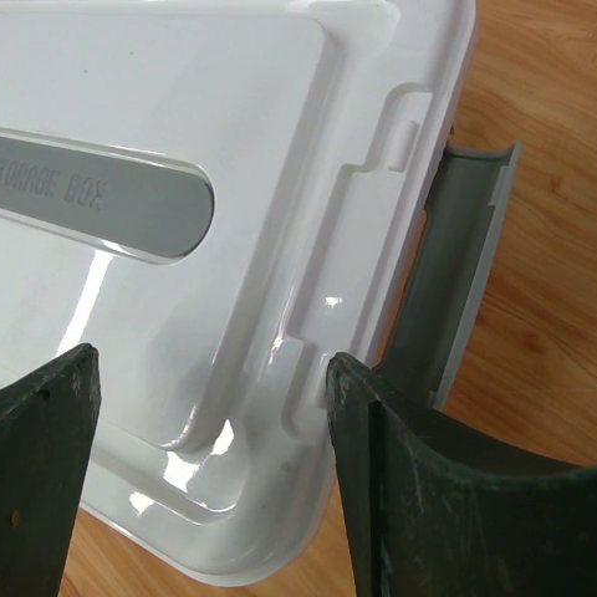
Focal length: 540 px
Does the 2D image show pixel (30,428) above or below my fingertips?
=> below
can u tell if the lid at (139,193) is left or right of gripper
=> left
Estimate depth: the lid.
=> about 19.1cm
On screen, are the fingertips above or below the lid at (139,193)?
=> below
